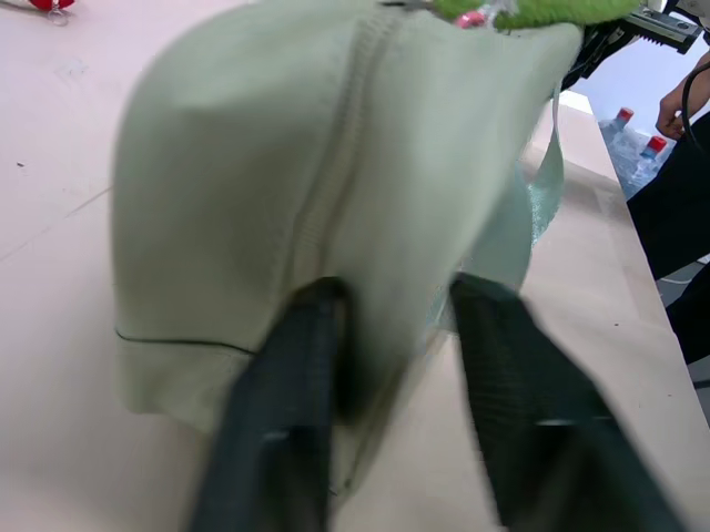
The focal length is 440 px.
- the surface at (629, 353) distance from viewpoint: 0.280m
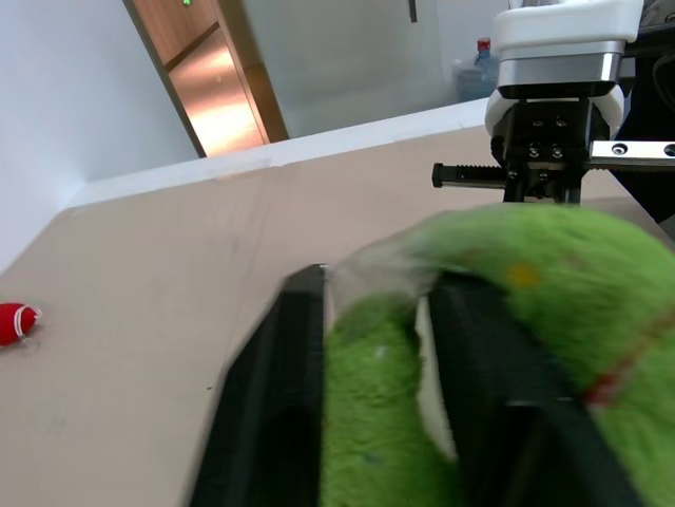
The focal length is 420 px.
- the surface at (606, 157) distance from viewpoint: 0.191m
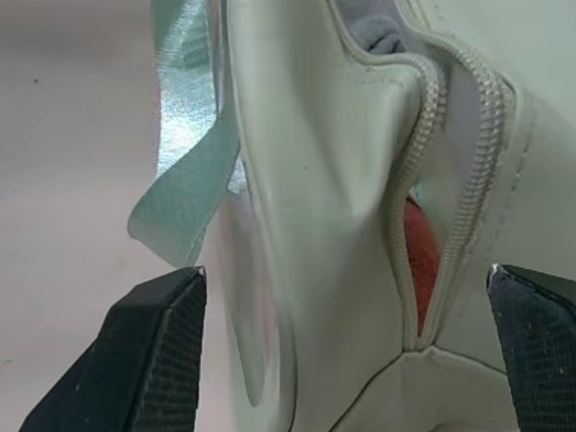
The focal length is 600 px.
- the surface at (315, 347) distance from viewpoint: 0.111m
